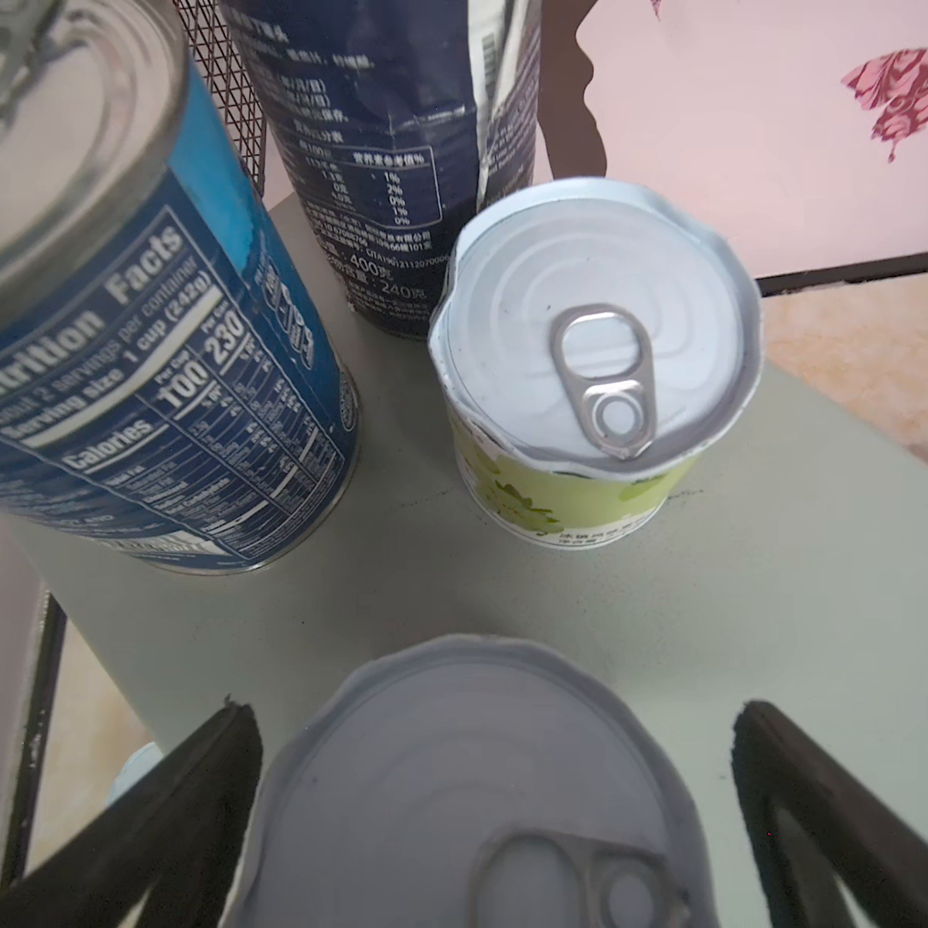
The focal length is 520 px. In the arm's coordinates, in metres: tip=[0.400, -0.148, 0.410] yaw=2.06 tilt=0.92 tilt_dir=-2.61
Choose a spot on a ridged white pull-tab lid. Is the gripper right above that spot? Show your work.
Ridged white pull-tab lid: pixel (463, 787)
Where the gripper would land: (485, 741)
Gap right in the image ≈ -0.003 m
Gap up in the image ≈ -0.005 m
Image right, in the arm's axes = (cos(yaw), sin(yaw)) = (cos(2.06), sin(2.06)) = (-0.470, 0.883)
Image up, in the arm's axes = (-sin(yaw), cos(yaw)) = (-0.883, -0.470)
Move = gap right × image right + gap up × image up = -0.003 × (-0.470, 0.883) + (-0.005) × (-0.883, -0.470) = (0.006, 0.000) m
Target = tip + move = (0.400, -0.148) + (0.006, 0.000) = (0.406, -0.148) m
Length of the move = √(0.006² + 0.000²) = 0.006 m
Lined up (within 0.02 m)? 0.006 < 0.02, so yes
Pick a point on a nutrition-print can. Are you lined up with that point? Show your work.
Nutrition-print can: pixel (61, 362)
Where the gripper would land: (485, 741)
Gap right in the image ≈ -0.056 m
Gap up in the image ≈ 0.046 m
Image right, in the arm's axes = (cos(yaw), sin(yaw)) = (cos(2.06), sin(2.06)) = (-0.470, 0.883)
Image up, in the arm's axes = (-sin(yaw), cos(yaw)) = (-0.883, -0.470)
Move = gap right × image right + gap up × image up = -0.056 × (-0.470, 0.883) + 0.046 × (-0.883, -0.470) = (-0.014, -0.071) m
Target = tip + move = (0.400, -0.148) + (-0.014, -0.071) = (0.386, -0.219) m
Length of the move = √((-0.014)² + (-0.071)²) = 0.072 m
Lined up (within 0.02 m)? 0.072 ≥ 0.02, so no
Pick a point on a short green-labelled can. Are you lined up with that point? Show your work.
Short green-labelled can: pixel (591, 362)
Where the gripper would land: (485, 741)
Gap right in the image ≈ 0.025 m
Gap up in the image ≈ 0.070 m
Image right, in the arm's axes = (cos(yaw), sin(yaw)) = (cos(2.06), sin(2.06)) = (-0.470, 0.883)
Image up, in the arm's axes = (-sin(yaw), cos(yaw)) = (-0.883, -0.470)
Move = gap right × image right + gap up × image up = 0.025 × (-0.470, 0.883) + 0.070 × (-0.883, -0.470) = (-0.074, -0.011) m
Target = tip + move = (0.400, -0.148) + (-0.074, -0.011) = (0.326, -0.159) m
Length of the move = √((-0.074)² + (-0.011)²) = 0.075 m
Lined up (within 0.02 m)? 0.075 ≥ 0.02, so no
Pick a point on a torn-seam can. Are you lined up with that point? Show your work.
Torn-seam can: pixel (397, 161)
Where the gripper would land: (485, 741)
Gap right in the image ≈ -0.019 m
Gap up in the image ≈ 0.112 m
Image right, in the arm's axes = (cos(yaw), sin(yaw)) = (cos(2.06), sin(2.06)) = (-0.470, 0.883)
Image up, in the arm's axes = (-sin(yaw), cos(yaw)) = (-0.883, -0.470)
Move = gap right × image right + gap up × image up = -0.019 × (-0.470, 0.883) + 0.112 × (-0.883, -0.470) = (-0.090, -0.069) m
Target = tip + move = (0.400, -0.148) + (-0.090, -0.069) = (0.310, -0.217) m
Length of the move = √((-0.090)² + (-0.069)²) = 0.113 m
Lined up (within 0.02 m)? 0.113 ≥ 0.02, so no
